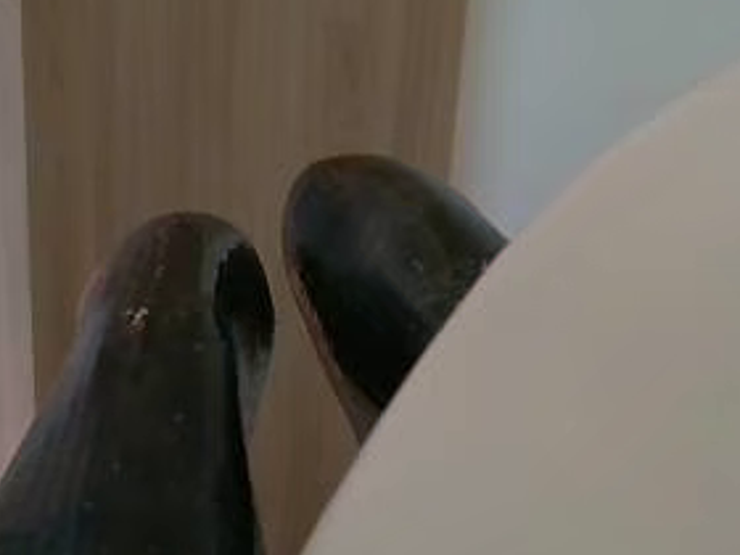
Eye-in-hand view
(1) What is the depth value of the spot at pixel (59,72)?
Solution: 84.2 cm.
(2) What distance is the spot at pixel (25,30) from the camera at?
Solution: 81.8 cm.
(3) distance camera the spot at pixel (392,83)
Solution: 100.8 cm.
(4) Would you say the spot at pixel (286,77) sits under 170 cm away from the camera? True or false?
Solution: True.
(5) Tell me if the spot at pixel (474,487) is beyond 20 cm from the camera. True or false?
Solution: False.
